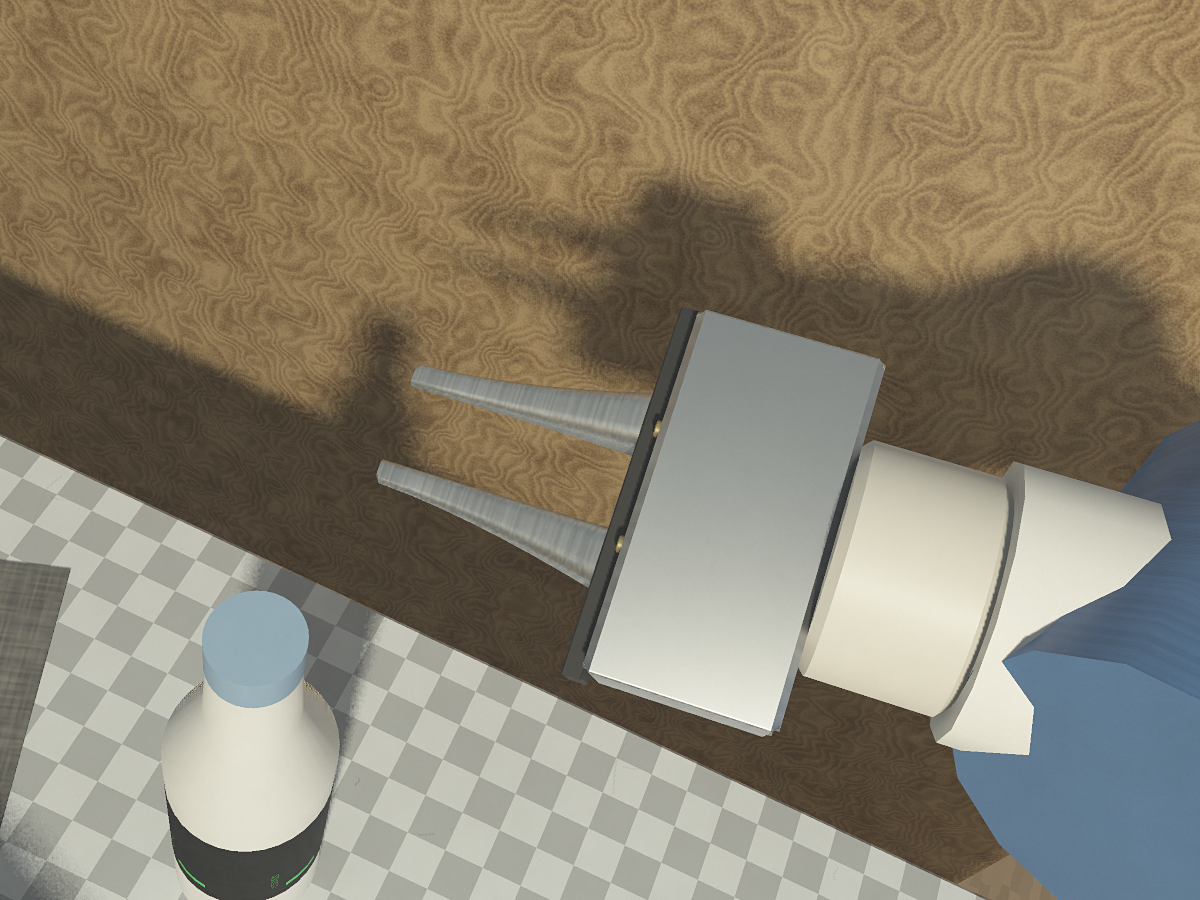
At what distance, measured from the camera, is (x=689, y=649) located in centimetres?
34.6

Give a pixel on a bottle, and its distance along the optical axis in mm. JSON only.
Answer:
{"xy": [250, 758], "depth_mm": 417}

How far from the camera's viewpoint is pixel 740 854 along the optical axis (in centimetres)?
62.0

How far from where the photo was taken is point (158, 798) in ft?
1.878

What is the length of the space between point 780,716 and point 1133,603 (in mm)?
91

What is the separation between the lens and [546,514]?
37.1cm

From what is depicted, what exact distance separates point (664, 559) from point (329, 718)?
0.547 feet

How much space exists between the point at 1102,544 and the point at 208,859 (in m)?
0.329

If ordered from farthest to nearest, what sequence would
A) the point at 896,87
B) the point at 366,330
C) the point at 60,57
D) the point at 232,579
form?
the point at 366,330, the point at 60,57, the point at 232,579, the point at 896,87

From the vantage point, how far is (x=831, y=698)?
0.966 m

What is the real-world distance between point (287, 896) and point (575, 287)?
35.2cm

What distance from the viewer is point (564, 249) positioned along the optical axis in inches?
27.84

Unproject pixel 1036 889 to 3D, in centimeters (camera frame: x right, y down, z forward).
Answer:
(48.0, 48.3, 144.1)

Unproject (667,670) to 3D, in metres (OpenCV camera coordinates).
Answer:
(0.018, 0.058, 0.345)

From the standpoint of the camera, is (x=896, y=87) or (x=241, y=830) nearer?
(x=241, y=830)

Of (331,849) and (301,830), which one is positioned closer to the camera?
(301,830)

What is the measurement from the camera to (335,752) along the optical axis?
0.457 metres

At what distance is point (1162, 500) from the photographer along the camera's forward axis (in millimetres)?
348
